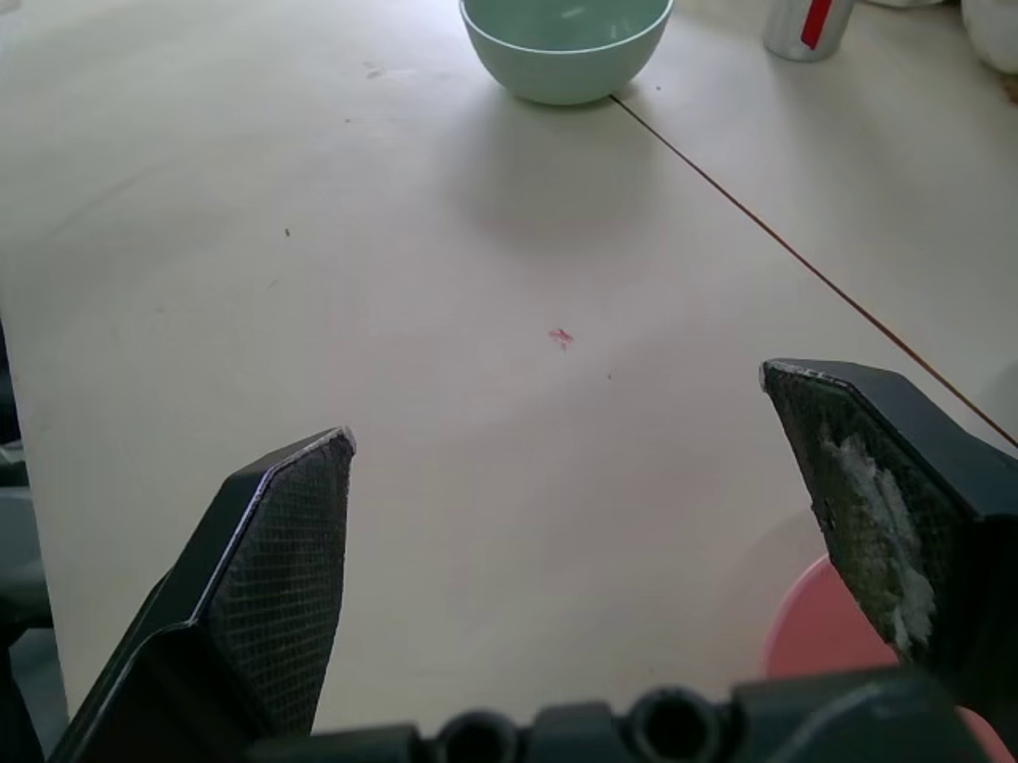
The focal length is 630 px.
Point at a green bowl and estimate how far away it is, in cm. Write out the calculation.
Location: (584, 67)
Edges: (476, 52), (652, 52)
Size in pixels = 652 - 476 = 176 px
True size ≈ 10.8 cm
Depth = focal length · true size / size in pixels = 630 · 10.8 / 176 = 38.7 cm
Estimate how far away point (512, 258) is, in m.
0.330
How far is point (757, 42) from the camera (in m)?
0.434
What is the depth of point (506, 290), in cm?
31.8
